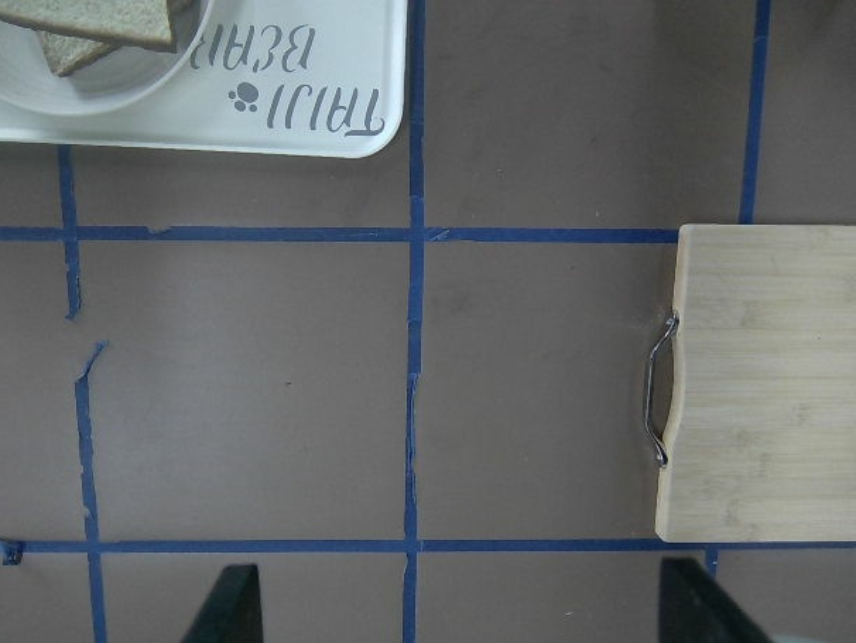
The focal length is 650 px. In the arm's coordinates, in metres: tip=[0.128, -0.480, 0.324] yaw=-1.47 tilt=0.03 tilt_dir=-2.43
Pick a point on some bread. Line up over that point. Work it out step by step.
Bread: pixel (119, 21)
Where the gripper would land: (417, 367)
Error right in the picture ≈ -0.183 m
Error up in the picture ≈ 0.229 m
Picture right, in the arm's axes = (cos(yaw), sin(yaw)) = (cos(-1.47), sin(-1.47)) = (0.101, -0.995)
Picture up, in the arm's axes = (-sin(yaw), cos(yaw)) = (0.995, 0.101)
Move = error right × picture right + error up × picture up = -0.183 × (0.101, -0.995) + 0.229 × (0.995, 0.101) = (0.209, 0.205) m
Target = tip + move = (0.128, -0.480) + (0.209, 0.205) = (0.337, -0.275) m
Length of the move = √(0.209² + 0.205²) = 0.293 m
Lined up to begin with (within 0.02 m)? 0.293 ≥ 0.02, so no
